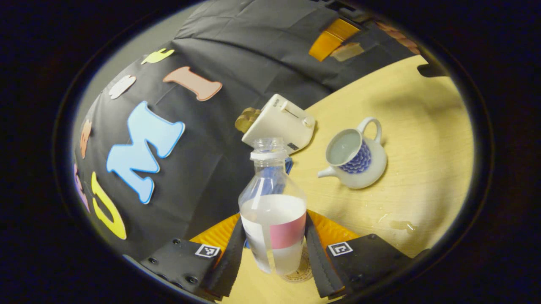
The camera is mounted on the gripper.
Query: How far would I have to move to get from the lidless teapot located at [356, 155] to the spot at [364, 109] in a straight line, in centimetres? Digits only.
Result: 19.2
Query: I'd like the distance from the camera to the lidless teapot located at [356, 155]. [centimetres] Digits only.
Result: 12.5
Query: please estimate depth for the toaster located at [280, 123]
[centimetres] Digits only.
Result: 32.5
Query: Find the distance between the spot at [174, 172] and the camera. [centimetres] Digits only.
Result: 38.7
